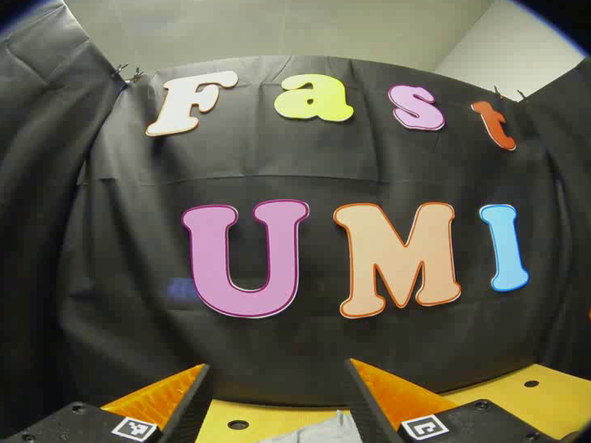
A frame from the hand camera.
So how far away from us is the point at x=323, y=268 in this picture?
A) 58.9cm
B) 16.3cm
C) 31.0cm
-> A
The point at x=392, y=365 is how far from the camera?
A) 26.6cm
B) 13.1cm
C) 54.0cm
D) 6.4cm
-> C
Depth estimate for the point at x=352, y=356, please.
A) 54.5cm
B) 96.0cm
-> A
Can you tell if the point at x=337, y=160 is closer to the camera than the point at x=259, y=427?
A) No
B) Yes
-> A
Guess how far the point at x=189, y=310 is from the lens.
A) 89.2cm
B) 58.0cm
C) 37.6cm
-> B
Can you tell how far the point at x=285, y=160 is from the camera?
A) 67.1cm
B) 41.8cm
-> A
